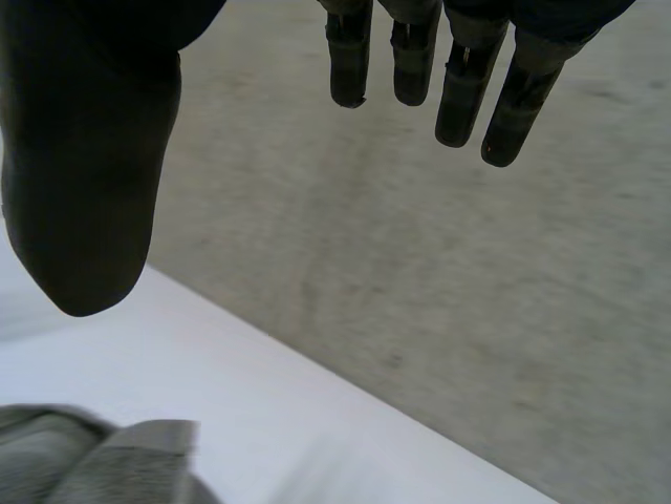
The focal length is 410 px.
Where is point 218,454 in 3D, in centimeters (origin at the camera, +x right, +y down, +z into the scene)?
(-13.2, 23.9, 47.8)

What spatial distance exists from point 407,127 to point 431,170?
81mm

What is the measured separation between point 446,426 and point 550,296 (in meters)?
0.267

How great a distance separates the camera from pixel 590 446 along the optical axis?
60.6 centimetres

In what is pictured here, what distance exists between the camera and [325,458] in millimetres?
535

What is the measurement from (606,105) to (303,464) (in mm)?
637

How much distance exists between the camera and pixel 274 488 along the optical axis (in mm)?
467

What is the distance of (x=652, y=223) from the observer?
1.861 feet

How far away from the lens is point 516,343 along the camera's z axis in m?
0.633

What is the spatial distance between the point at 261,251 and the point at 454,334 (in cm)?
36.9

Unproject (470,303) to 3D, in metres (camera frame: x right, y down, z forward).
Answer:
(0.219, 0.087, 0.652)

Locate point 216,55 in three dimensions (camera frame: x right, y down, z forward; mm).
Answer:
(-221, -370, 786)

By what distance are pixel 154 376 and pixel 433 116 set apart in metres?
0.563

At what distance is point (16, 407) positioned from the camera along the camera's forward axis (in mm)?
332

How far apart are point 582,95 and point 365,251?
0.395 m

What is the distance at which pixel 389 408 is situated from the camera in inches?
26.97

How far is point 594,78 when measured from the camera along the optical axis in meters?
0.581

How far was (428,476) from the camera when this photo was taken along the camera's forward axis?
0.573 meters
